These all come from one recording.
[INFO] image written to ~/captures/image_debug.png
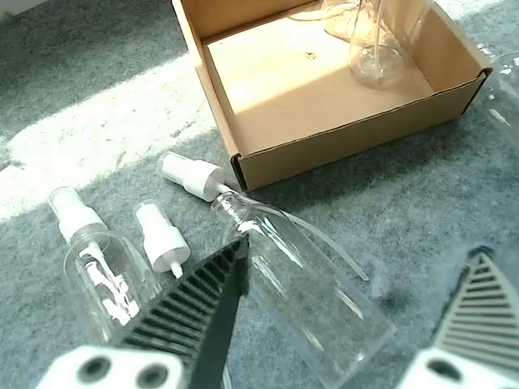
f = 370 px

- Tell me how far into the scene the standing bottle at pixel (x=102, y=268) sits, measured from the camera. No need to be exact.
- 21 centimeters.
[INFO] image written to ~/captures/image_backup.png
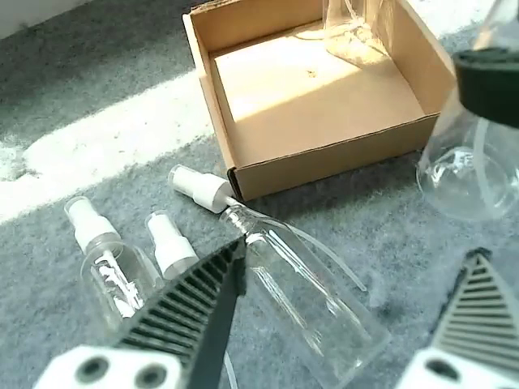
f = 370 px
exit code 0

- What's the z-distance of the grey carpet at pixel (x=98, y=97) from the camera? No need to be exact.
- 31 centimeters.
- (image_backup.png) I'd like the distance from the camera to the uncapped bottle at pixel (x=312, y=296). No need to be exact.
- 21 centimeters.
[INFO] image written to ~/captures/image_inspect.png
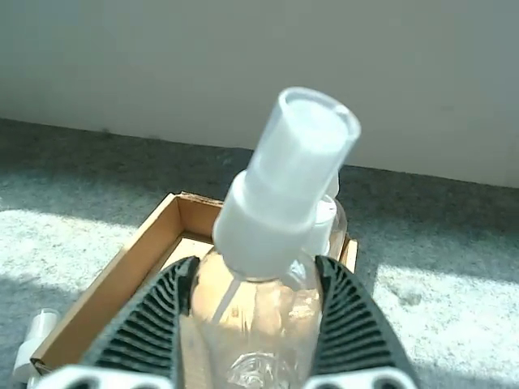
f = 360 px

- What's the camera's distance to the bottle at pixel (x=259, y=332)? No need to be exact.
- 11 centimeters.
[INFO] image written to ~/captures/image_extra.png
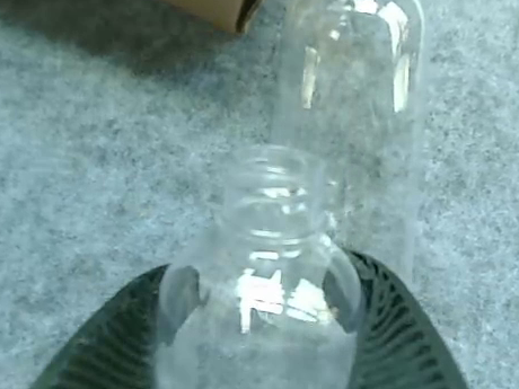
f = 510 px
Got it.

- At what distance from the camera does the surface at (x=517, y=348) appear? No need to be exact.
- 17 centimeters.
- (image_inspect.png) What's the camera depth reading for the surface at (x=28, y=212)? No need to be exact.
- 33 centimeters.
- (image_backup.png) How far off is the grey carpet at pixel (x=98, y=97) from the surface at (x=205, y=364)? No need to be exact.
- 28 centimeters.
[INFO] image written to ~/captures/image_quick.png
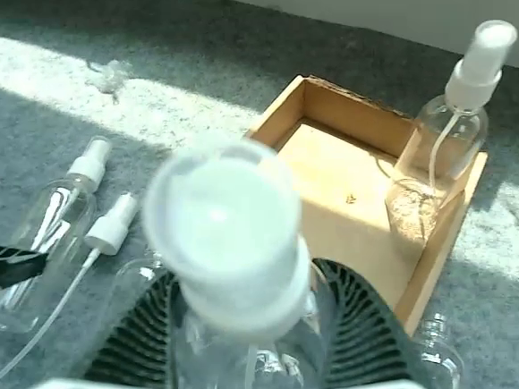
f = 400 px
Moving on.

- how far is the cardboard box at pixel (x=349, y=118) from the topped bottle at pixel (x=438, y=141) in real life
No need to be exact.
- 10 centimeters.
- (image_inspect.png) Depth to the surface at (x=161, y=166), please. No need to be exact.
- 40 centimeters.
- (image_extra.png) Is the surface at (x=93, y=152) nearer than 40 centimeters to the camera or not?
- Yes.
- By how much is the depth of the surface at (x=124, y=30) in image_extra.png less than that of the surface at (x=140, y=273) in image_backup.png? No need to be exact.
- 8 centimeters.
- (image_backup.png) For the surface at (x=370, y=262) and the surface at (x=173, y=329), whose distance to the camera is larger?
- The surface at (x=370, y=262).
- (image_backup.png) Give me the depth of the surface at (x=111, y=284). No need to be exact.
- 23 centimeters.
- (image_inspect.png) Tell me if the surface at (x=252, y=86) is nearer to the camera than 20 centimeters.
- No.
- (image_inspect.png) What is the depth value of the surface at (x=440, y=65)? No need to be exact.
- 34 centimeters.
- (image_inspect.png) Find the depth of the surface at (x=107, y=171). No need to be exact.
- 39 centimeters.
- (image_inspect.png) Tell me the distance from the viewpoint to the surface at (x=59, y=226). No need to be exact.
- 32 centimeters.
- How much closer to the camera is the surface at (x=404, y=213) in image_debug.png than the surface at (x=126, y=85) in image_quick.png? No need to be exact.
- 16 centimeters.
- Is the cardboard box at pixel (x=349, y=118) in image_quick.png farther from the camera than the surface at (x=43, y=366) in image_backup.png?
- Yes.
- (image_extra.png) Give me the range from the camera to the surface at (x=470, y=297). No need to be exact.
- 17 centimeters.
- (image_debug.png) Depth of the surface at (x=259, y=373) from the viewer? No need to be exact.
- 19 centimeters.
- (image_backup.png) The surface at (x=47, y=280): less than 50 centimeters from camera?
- Yes.
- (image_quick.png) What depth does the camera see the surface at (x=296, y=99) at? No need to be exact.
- 33 centimeters.
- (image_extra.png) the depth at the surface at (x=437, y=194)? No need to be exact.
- 16 centimeters.
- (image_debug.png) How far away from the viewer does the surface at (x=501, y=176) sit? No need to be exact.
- 22 centimeters.
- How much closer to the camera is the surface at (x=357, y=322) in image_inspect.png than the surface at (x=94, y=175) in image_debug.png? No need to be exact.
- 17 centimeters.
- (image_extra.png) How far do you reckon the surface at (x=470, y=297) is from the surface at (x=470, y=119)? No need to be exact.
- 6 centimeters.
